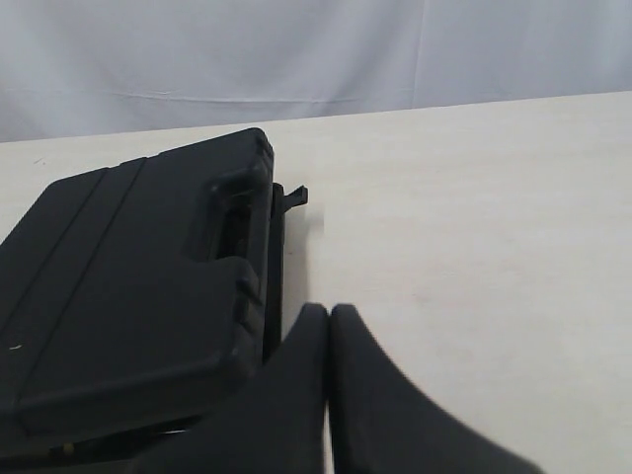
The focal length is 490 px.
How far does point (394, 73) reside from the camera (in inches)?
39.03

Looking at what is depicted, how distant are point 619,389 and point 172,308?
27.4 cm

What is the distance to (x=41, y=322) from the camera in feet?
0.90

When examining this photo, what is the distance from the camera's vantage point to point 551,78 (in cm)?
95.7

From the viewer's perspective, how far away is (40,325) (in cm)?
27.3

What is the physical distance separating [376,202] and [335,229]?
60mm

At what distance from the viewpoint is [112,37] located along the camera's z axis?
38.69 inches

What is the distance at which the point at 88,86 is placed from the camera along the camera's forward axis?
1041 mm

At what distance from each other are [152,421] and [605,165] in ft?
1.64

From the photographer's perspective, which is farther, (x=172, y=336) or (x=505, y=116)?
(x=505, y=116)

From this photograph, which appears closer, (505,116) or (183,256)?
(183,256)

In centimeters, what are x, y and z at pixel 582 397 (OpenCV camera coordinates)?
(16.4, 11.1, 30.2)

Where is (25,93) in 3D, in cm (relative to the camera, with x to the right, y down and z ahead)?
(-61.1, -26.1, 103.6)

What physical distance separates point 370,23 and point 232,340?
849 mm

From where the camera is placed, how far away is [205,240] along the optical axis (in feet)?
1.05

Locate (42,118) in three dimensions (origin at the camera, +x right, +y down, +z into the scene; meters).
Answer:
(-0.595, -0.214, 1.075)

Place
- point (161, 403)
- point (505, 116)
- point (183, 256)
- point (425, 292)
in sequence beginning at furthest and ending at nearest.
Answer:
1. point (505, 116)
2. point (425, 292)
3. point (183, 256)
4. point (161, 403)

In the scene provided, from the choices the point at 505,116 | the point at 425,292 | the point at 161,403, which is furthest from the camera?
the point at 505,116

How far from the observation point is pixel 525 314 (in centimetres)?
36.0

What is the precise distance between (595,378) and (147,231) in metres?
0.31

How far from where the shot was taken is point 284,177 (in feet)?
1.85

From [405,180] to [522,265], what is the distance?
0.17 m

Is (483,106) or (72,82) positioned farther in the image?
(72,82)
